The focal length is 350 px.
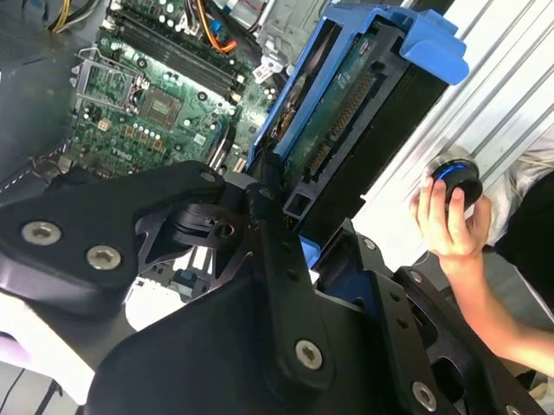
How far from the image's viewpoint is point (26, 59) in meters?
0.289

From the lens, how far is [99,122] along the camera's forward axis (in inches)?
16.21

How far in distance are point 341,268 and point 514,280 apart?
1.900 m

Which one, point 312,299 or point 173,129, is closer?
point 312,299

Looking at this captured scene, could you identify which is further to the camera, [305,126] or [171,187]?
[305,126]

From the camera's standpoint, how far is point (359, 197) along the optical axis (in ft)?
0.385

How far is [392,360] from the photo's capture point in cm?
7.2

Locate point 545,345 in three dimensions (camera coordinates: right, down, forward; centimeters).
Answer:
(48.8, 25.2, 61.2)

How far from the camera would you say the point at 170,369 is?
5.8cm

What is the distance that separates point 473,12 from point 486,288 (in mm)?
415

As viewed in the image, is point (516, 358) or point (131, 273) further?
point (516, 358)

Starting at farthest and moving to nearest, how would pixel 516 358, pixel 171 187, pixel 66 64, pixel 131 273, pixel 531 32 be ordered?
pixel 516 358 → pixel 531 32 → pixel 66 64 → pixel 171 187 → pixel 131 273

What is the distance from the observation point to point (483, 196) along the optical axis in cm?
45.3

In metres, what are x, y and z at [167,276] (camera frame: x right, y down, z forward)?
(-0.118, 0.077, 0.374)

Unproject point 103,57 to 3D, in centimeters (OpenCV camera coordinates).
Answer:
(-18.7, -16.1, 36.9)

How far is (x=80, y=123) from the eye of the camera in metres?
0.422

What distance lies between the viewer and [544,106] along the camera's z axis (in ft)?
1.404

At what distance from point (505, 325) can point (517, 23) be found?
502 mm

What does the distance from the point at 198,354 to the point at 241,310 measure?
0.049 ft

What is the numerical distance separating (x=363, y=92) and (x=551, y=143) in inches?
30.29

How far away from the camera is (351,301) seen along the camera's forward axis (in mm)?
103

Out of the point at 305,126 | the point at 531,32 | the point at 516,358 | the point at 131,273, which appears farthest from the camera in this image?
the point at 516,358

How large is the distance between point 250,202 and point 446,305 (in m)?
0.070
